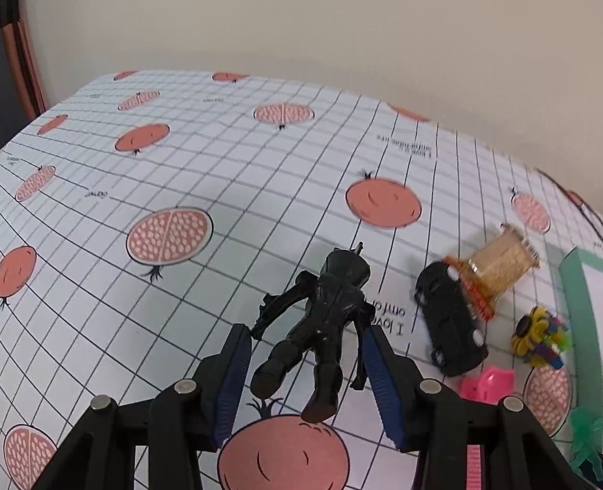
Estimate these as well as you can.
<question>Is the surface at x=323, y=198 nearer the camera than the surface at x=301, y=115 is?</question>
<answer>Yes</answer>
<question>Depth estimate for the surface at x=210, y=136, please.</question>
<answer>Approx. 0.299 metres</answer>
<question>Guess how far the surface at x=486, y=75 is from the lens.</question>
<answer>Approx. 0.309 metres</answer>
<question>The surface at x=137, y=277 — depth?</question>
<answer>Approx. 0.185 metres</answer>
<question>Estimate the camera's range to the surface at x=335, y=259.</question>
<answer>Approx. 0.155 metres</answer>
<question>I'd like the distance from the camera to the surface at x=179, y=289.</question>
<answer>Approx. 0.183 metres</answer>
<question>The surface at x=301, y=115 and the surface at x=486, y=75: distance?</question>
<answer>Approx. 0.285 metres</answer>
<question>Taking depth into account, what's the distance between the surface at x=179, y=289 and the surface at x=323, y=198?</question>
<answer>Approx. 0.136 metres</answer>
